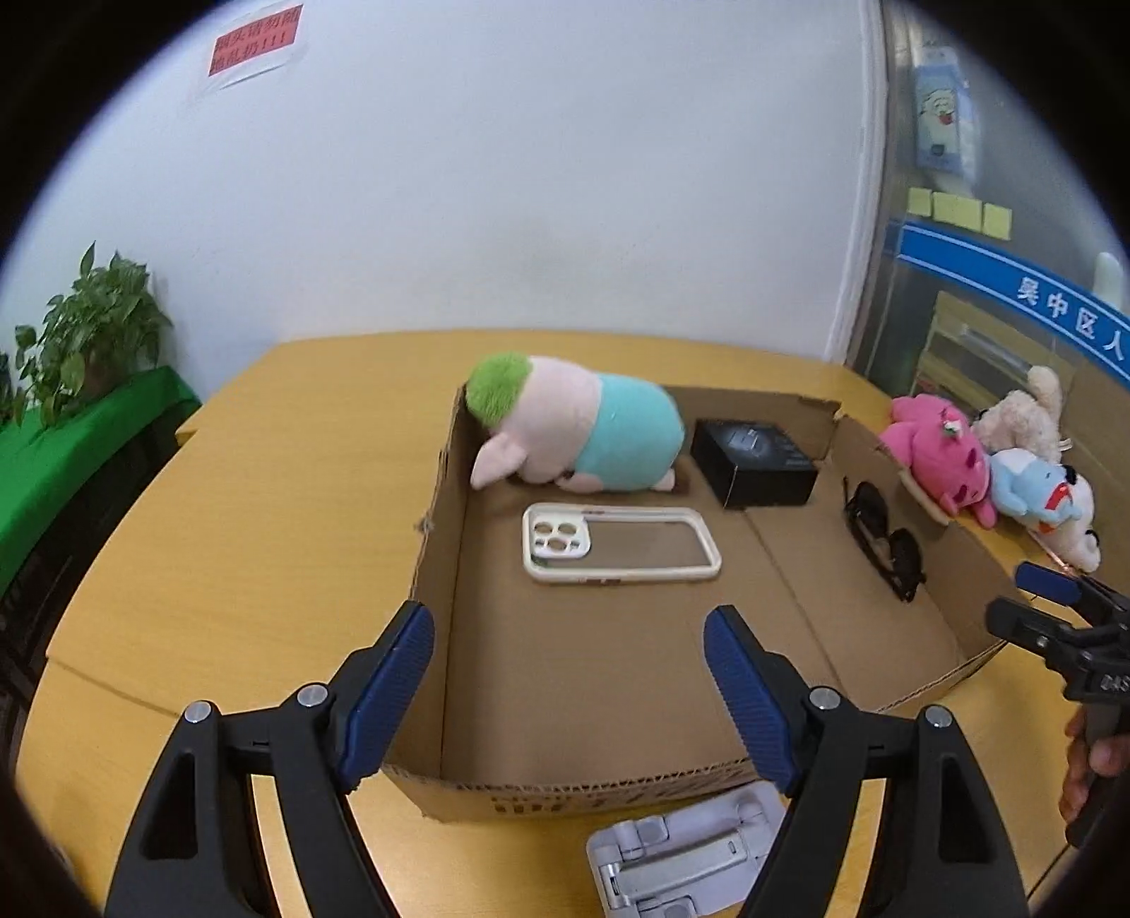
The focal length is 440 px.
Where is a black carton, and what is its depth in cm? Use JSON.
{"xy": [751, 463], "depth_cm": 37.4}
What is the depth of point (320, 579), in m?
0.28
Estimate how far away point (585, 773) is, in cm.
19.4
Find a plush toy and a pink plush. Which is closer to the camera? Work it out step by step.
Plush toy: pixel (571, 425), depth ~ 33.5 cm
Pink plush: pixel (931, 438), depth ~ 43.6 cm
Compare the depths: 33.5 < 43.6
Closer to the camera: plush toy
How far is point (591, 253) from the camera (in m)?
0.75
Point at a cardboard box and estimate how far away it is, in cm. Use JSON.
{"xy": [558, 699], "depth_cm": 23.1}
